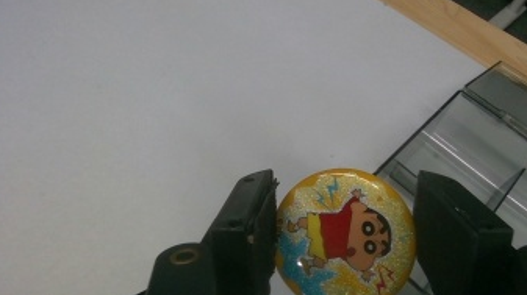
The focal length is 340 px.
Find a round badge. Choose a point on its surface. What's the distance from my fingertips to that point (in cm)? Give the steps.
Where the fingertips would meet: at (337, 200), depth ≈ 11.2 cm
Round badge: at (344, 219), depth ≈ 8.8 cm
Ahead = object depth − fingertip depth = 8.8 − 11.2 = -2.4 cm
Right of the fingertips ≈ 0.0 cm
Down from the fingertips ≈ 0.3 cm
Straight-line distance = √(ahead² + right² + down²) = √((-2.4)² + 0.0² + 0.3²) = 2.4 cm
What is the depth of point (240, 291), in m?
0.071
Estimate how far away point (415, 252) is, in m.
0.088
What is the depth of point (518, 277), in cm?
6.4
